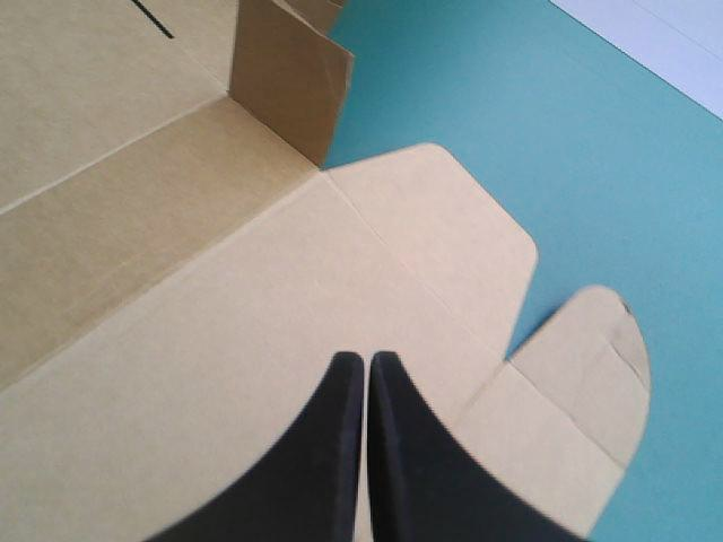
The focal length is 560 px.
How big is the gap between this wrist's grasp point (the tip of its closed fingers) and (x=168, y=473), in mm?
209

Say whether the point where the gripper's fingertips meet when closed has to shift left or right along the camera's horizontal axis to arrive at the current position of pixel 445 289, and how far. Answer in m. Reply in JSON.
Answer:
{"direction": "right", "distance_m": 0.057}

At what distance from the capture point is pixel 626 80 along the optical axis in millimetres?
536

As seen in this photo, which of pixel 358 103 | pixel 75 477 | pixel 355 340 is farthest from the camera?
pixel 358 103

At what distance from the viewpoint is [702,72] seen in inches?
22.64

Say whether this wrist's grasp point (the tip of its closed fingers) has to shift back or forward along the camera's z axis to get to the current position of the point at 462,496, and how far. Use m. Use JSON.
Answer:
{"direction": "back", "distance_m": 0.053}

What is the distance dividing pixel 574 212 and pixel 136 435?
34.5 cm

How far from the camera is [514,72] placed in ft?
1.635

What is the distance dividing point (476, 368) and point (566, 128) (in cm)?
24.2

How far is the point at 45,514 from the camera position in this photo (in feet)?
0.871

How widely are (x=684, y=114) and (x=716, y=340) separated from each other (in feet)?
0.753

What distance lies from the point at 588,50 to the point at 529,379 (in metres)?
0.344

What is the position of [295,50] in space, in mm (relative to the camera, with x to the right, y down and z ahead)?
(-40, -120, 345)

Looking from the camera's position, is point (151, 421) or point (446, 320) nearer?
point (151, 421)

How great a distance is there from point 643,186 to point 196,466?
0.408m

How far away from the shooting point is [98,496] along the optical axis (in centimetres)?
27.4

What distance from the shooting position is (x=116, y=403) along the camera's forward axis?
0.294 m

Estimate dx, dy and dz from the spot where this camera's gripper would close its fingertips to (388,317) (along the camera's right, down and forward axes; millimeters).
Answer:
(17, 15, 236)

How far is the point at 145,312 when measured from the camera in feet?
1.046

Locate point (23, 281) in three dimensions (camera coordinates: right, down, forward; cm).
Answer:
(-18.5, 2.0, 30.9)

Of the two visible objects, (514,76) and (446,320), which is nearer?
(446,320)

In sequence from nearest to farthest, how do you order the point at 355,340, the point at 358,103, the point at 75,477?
the point at 75,477
the point at 355,340
the point at 358,103

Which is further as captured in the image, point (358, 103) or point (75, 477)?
point (358, 103)

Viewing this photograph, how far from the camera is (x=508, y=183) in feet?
1.437

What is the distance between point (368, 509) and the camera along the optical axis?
0.303 meters

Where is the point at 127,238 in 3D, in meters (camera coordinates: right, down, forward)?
(-0.139, -0.004, 0.336)

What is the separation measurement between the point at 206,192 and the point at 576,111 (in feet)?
1.089
